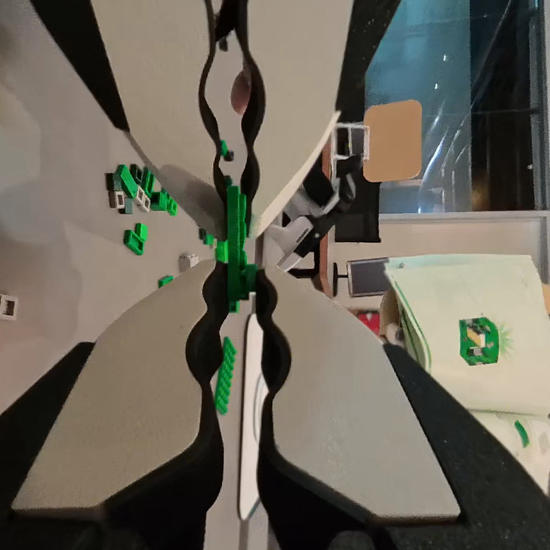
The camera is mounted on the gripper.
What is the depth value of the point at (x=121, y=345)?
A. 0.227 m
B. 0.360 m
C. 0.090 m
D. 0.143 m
C. 0.090 m
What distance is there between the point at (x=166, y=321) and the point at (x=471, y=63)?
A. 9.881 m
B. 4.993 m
B. 4.993 m
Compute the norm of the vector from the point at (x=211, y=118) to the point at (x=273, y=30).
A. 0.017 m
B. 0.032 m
B. 0.032 m
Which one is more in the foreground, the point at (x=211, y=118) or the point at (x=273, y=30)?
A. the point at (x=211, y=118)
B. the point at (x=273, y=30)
B. the point at (x=273, y=30)
